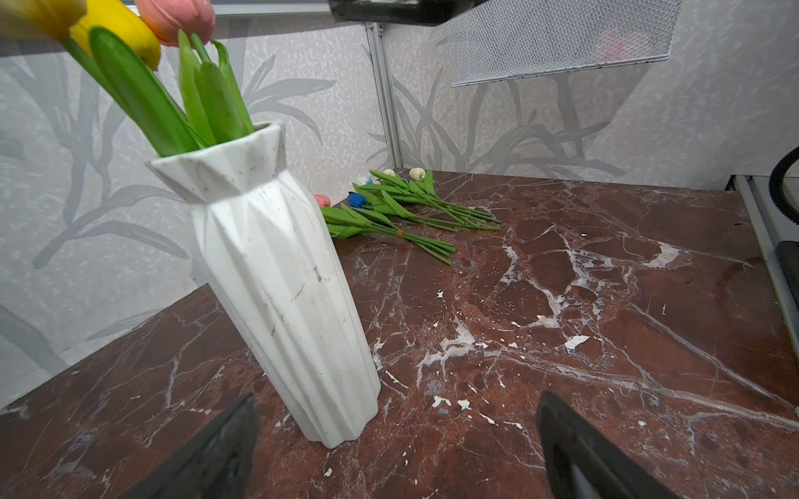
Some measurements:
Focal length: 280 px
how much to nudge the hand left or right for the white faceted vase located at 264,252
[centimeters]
Roughly 7.4 cm left for the white faceted vase located at 264,252.
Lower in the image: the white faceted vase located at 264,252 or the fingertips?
In the image, the fingertips appear lower than the white faceted vase located at 264,252.
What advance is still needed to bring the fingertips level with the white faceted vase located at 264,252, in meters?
About 0.080 m, forward only.
